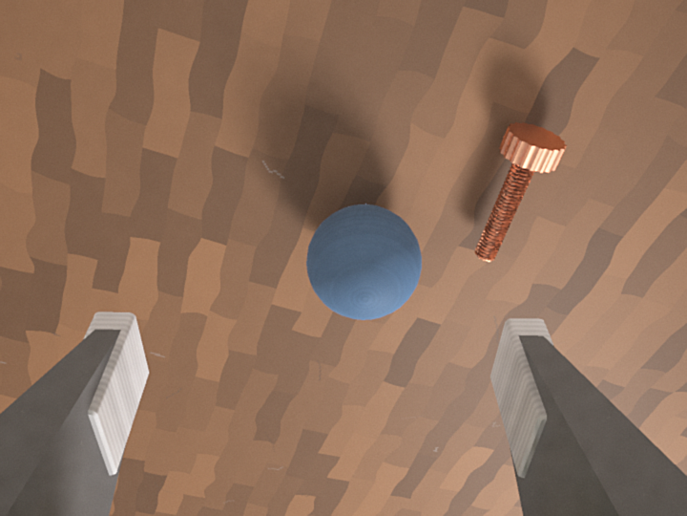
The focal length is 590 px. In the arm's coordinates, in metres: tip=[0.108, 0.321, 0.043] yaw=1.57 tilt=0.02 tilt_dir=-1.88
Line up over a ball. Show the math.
Ball: pixel (364, 262)
Going straight down, the gripper lands at: (330, 151)
Gap right in the picture ≈ 0.012 m
Gap up in the picture ≈ -0.020 m
Picture right, in the arm's axes = (cos(yaw), sin(yaw)) = (cos(1.57), sin(1.57)) = (0.001, 1.000)
Picture up, in the arm's axes = (-sin(yaw), cos(yaw)) = (-1.000, 0.001)
Move = gap right * picture right + gap up * picture up = 0.012 * (0.001, 1.000) + (-0.020) * (-1.000, 0.001) = (0.020, 0.012) m
New position = tip + move = (0.108, 0.321) + (0.020, 0.012) = (0.128, 0.333) m
Length of the move = sqrt(0.020^2 + 0.012^2) = 0.023 m
Lined up before the move (within 0.02 m)? 0.023 >= 0.02, so no
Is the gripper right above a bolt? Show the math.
Bolt: pixel (528, 159)
Going straight down, the gripper lands at: (330, 151)
Gap right in the picture ≈ 0.062 m
Gap up in the picture ≈ 0.008 m
Picture right, in the arm's axes = (cos(yaw), sin(yaw)) = (cos(1.57), sin(1.57)) = (0.001, 1.000)
Picture up, in the arm's axes = (-sin(yaw), cos(yaw)) = (-1.000, 0.001)
Move = gap right * picture right + gap up * picture up = 0.062 * (0.001, 1.000) + 0.008 * (-1.000, 0.001) = (-0.008, 0.062) m
New position = tip + move = (0.108, 0.321) + (-0.008, 0.062) = (0.100, 0.383) m
Length of the move = sqrt((-0.008)^2 + 0.062^2) = 0.063 m
Lined up (within 0.02 m)? 0.063 >= 0.02, so no
